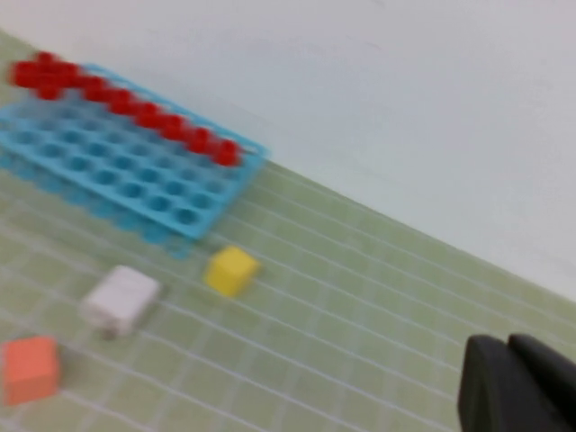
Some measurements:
1. distance from camera to the point at <479, 212> in centimeters? Roughly is fine.
71 cm
2. Given the point at <138, 129> and the point at <15, 393>, return the one farther from the camera.
The point at <138, 129>
3. From this vantage point, how far off is the point at <499, 171> in centimeters? Roughly is fine.
67 cm
